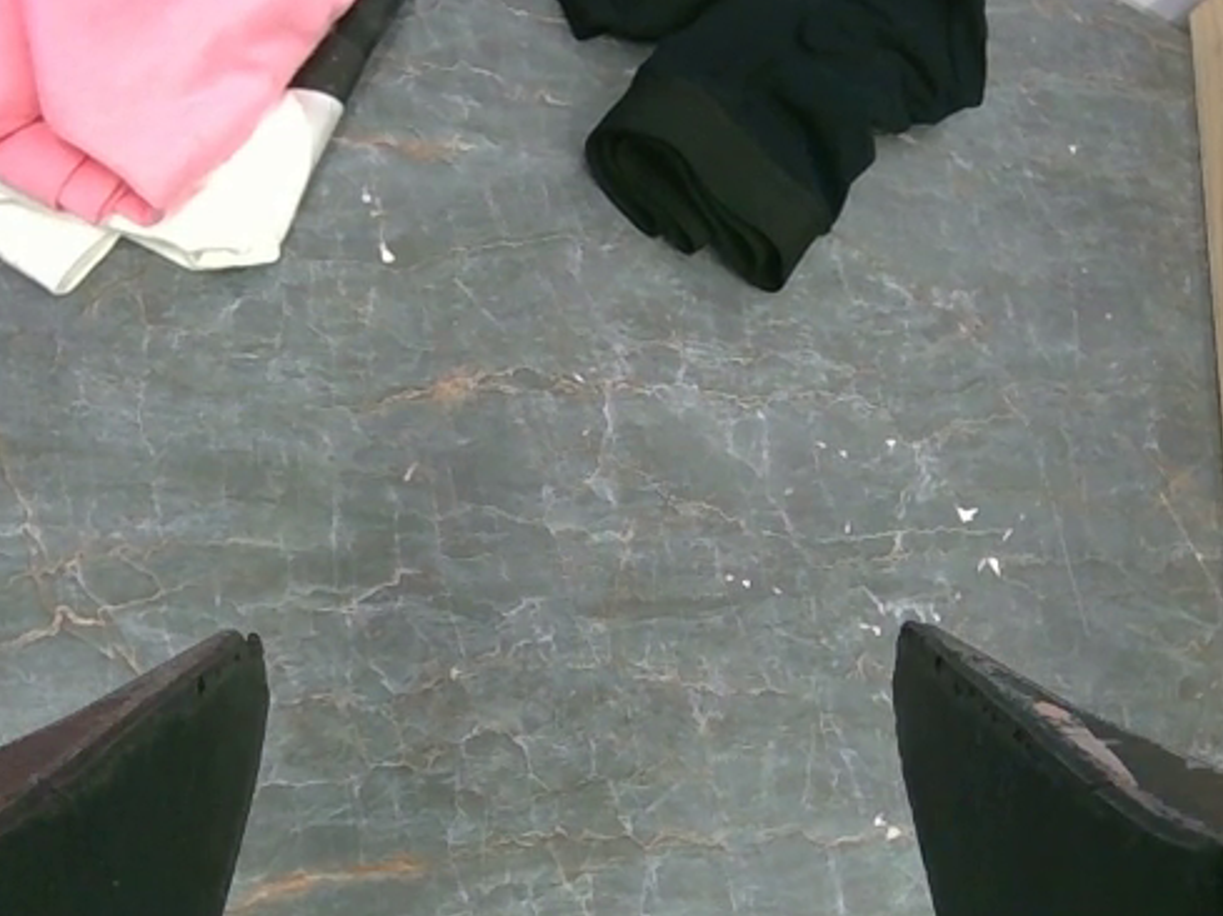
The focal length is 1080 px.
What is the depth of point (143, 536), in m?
0.344
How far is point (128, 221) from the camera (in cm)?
34.9
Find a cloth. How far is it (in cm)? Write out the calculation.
Pixel: (826, 58)
Edge pixels: (720, 3), (869, 165)
Apparent size = sqrt((869 - 720)^2 + (165 - 3)^2) = 220 px
Actual size ≈ 9.5 cm
Distance = focal length * actual size / apparent size = 1080 * 9.5 / 220 = 46.6 cm
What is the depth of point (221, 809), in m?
0.129
